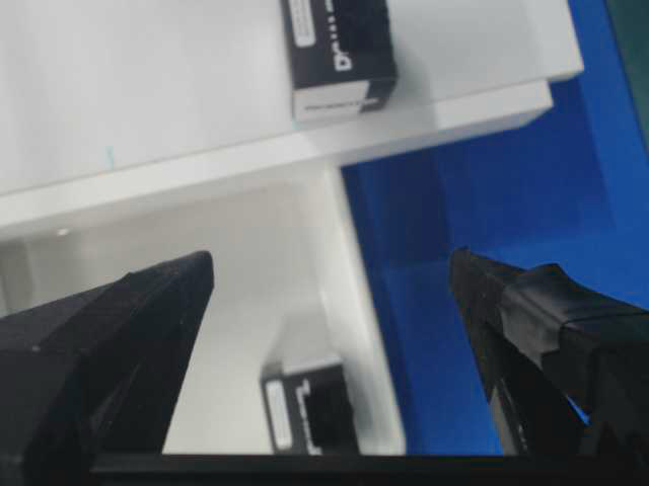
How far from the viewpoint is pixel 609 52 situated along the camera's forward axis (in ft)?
1.44

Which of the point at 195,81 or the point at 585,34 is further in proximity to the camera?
the point at 585,34

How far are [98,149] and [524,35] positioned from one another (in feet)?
0.76

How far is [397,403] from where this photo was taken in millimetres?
424

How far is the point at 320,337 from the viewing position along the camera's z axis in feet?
1.38

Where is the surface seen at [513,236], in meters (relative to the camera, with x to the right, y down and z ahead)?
(0.127, -0.011, 0.434)

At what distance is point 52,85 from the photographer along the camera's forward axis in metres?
0.34

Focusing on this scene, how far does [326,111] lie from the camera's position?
0.33m

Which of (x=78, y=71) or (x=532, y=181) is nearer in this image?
(x=78, y=71)

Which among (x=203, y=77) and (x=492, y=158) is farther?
(x=492, y=158)

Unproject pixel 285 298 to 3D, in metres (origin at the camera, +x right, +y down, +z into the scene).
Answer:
(-0.022, 0.029, 0.420)

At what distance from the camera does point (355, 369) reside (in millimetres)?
406

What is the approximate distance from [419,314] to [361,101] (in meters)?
0.16

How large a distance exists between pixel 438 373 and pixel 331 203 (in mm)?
133

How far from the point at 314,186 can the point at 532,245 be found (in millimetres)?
151

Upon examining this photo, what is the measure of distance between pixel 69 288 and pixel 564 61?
319 millimetres

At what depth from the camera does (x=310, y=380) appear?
0.36 m

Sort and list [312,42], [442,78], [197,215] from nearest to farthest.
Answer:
1. [312,42]
2. [442,78]
3. [197,215]

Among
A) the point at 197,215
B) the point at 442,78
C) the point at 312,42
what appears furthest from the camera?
the point at 197,215

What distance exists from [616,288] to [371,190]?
17.4 centimetres

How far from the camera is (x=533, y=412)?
0.13 metres

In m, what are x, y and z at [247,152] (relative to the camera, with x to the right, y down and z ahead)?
(-0.037, -0.052, 0.341)

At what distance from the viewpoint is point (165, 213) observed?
41.7 centimetres
